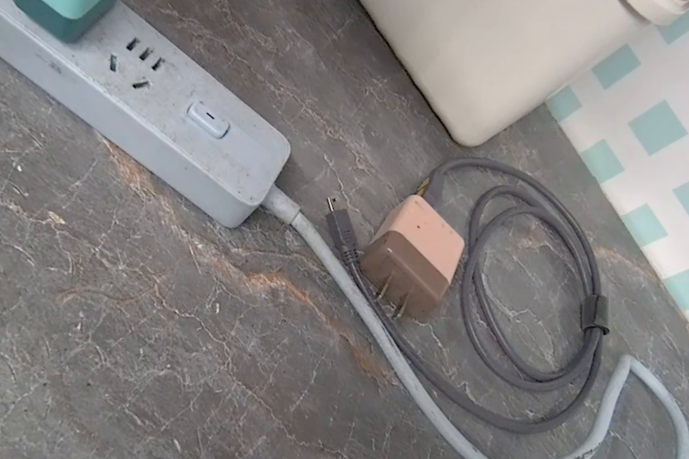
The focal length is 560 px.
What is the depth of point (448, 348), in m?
0.302
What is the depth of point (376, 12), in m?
0.354
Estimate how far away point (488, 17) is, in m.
0.303
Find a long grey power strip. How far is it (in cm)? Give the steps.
Pixel: (124, 78)
Edges: (44, 91), (115, 4)
Size in pixels = √((115 − 44)² + (91 − 4)²) = 112 px
True size ≈ 4.6 cm
Distance = focal length × true size ÷ size in pixels = 560 × 4.6 ÷ 112 = 23.0 cm
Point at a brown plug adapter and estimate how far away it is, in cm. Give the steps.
Pixel: (413, 255)
Edges: (382, 298), (446, 221)
Size in pixels = √((446 − 382)² + (298 − 221)²) = 100 px
True size ≈ 5.2 cm
Distance = focal length × true size ÷ size in pixels = 560 × 5.2 ÷ 100 = 29.1 cm
